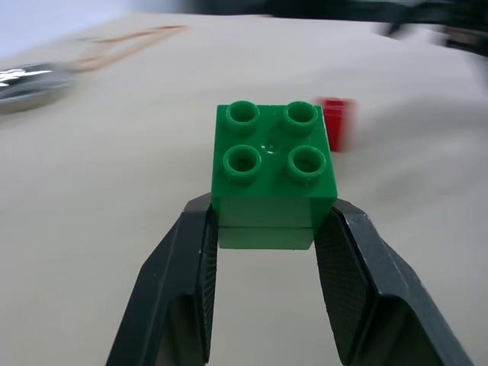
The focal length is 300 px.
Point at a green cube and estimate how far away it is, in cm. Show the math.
Location: (274, 171)
Opposite edges: (212, 174), (334, 176)
Size in pixels = sqrt((334 - 212)**2 + (176 - 174)**2) = 122 px
Physical size ~ 3.3 cm
Distance = focal length * physical size / size in pixels = 300 * 3.3 / 122 = 8.1 cm
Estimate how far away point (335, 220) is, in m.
0.081
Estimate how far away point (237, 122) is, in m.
0.087
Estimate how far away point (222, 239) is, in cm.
9.9
